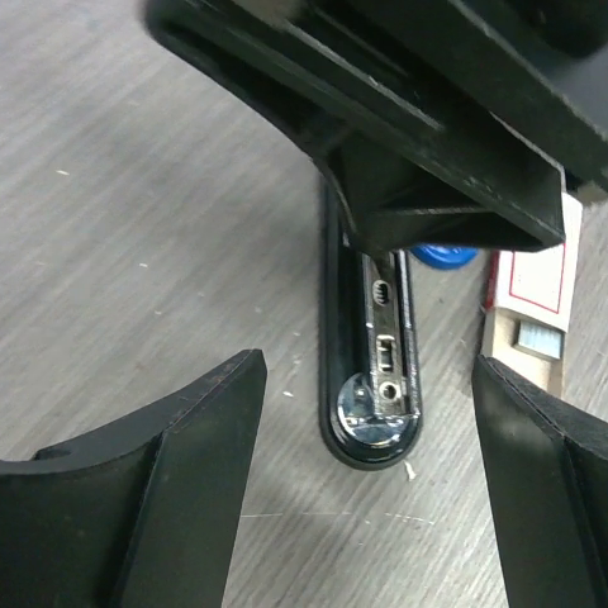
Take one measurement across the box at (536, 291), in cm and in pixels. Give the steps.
Physical size ≈ 3.9 cm
Opposite edges: (487, 286), (572, 296)
Size in the image = √((572 − 487)² + (296 − 286)²) = 86 px
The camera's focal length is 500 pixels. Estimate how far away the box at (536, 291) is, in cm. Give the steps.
Depth = focal length × physical size ÷ size in the image = 500 × 3.9 ÷ 86 = 22.7 cm
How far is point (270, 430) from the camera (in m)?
0.19
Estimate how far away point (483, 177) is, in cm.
10.3
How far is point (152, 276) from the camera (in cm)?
20.0
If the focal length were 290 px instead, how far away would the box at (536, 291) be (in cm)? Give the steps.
Depth = focal length × physical size ÷ size in the image = 290 × 3.9 ÷ 86 = 13.2 cm
